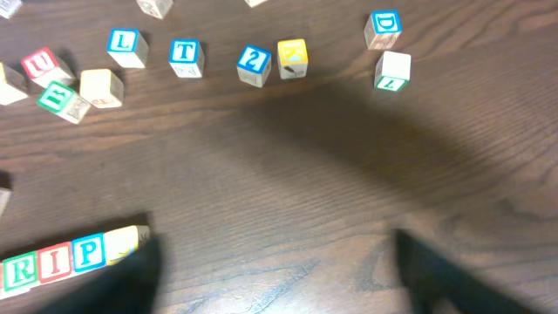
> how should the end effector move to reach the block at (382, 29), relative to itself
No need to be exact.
5 in to the right, 3 in up, 11 in forward
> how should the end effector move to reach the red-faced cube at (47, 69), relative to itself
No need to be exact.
10 in to the left, 1 in up, 9 in forward
